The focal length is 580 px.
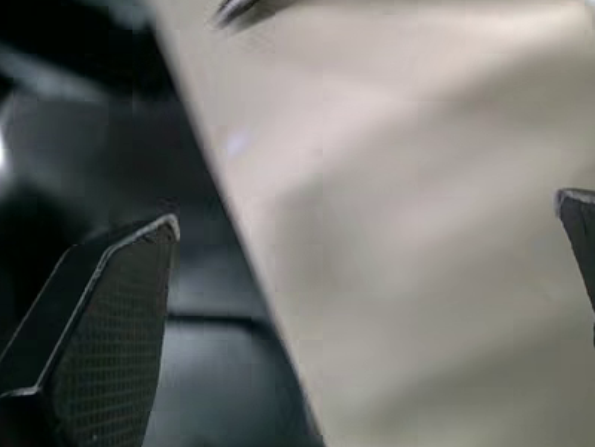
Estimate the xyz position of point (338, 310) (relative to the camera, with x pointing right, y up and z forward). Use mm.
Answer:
(10, -20, 138)

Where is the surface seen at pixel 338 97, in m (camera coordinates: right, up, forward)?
(0.011, 0.035, 0.157)

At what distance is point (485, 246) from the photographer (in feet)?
0.425

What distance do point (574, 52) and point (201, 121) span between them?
10.5cm

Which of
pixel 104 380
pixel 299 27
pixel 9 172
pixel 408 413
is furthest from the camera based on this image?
pixel 9 172

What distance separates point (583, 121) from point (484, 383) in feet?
0.212

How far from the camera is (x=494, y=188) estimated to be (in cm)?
13.4

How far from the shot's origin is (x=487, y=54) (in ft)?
0.477

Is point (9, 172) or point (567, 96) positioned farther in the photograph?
point (9, 172)

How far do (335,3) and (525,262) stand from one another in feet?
0.306

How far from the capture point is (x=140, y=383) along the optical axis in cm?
8.6

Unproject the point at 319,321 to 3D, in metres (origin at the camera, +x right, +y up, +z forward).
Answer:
(0.005, -0.023, 0.139)

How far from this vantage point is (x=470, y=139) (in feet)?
0.459

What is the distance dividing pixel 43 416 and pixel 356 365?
3.19 inches

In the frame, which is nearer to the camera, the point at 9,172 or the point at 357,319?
the point at 357,319

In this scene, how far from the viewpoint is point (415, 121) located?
5.78 inches

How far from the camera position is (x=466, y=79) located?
145 millimetres

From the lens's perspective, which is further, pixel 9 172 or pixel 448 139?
pixel 9 172

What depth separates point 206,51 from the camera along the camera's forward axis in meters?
0.180

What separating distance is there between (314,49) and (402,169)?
4.7 centimetres

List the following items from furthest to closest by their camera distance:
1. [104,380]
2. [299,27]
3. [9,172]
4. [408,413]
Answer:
[9,172] → [299,27] → [408,413] → [104,380]

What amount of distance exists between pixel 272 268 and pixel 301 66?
5.9cm

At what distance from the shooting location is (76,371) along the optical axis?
6.8cm
